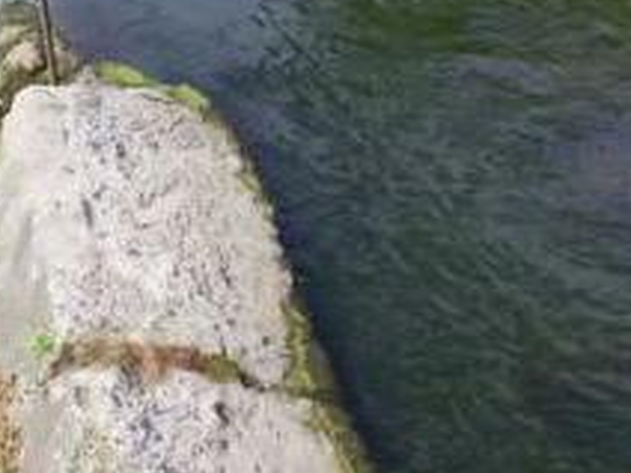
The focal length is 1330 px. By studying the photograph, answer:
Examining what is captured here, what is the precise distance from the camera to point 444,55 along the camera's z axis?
1214 cm

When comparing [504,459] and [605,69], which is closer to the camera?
[504,459]

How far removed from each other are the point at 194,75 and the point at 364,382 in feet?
14.2

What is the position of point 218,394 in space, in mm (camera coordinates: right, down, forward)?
(-528, 840, 7218)

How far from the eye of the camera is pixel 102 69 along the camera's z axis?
427 inches

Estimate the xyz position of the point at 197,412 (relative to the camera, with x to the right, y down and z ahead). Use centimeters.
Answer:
(-63, 91, 705)

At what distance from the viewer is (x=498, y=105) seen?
11324mm

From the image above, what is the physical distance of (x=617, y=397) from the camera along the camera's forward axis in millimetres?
8392

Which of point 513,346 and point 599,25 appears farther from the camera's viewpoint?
point 599,25

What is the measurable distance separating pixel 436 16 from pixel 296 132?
2594 millimetres

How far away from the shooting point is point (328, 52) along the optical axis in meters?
12.2

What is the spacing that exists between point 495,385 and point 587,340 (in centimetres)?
78

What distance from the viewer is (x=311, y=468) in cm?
693

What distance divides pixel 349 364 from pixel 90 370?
1958 mm

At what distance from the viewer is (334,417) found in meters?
7.42

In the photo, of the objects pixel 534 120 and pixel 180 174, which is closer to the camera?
pixel 180 174

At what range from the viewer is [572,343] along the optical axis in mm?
8780

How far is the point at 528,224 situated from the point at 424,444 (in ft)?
8.14

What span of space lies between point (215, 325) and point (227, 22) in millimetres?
5673

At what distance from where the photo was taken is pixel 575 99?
11.5 m

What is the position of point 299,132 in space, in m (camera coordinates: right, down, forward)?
(-0.14, -0.87, 10.98)
